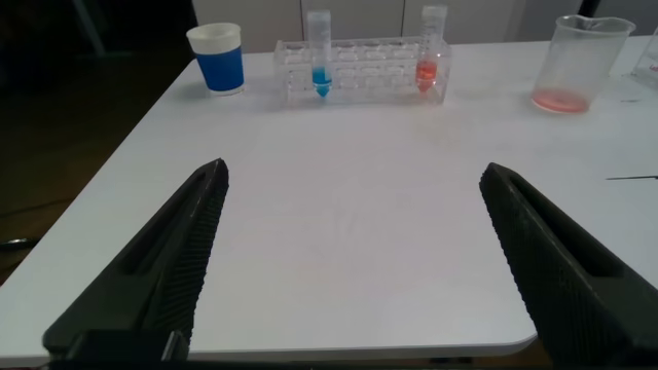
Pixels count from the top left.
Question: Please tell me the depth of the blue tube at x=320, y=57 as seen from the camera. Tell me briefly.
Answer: 44.5 cm or so.

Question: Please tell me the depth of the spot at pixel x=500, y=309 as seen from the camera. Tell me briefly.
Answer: 23.4 cm or so.

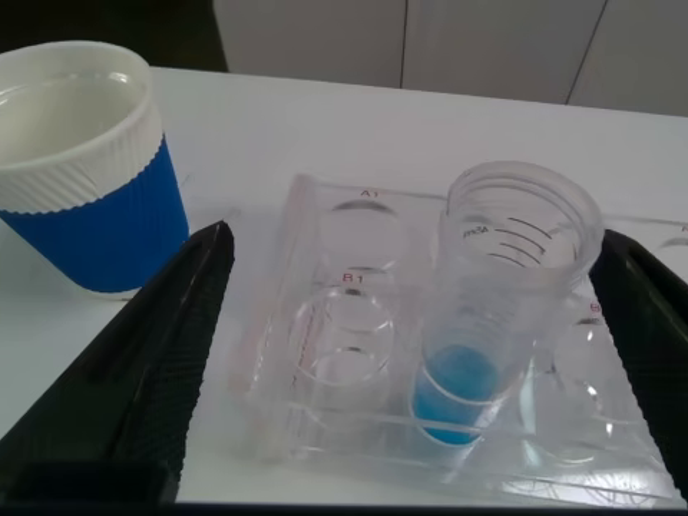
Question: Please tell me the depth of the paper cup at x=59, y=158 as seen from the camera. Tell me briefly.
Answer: 15.2 cm or so.

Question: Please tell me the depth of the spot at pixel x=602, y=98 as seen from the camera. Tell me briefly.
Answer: 97.8 cm or so.

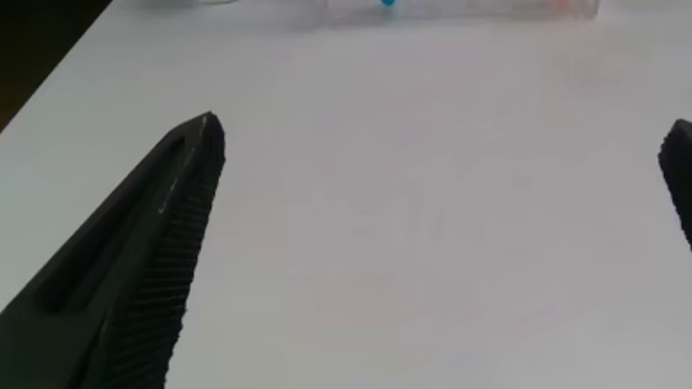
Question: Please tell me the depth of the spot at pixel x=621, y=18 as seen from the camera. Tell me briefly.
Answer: 44.5 cm or so.

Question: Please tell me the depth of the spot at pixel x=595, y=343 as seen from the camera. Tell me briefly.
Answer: 24.3 cm or so.

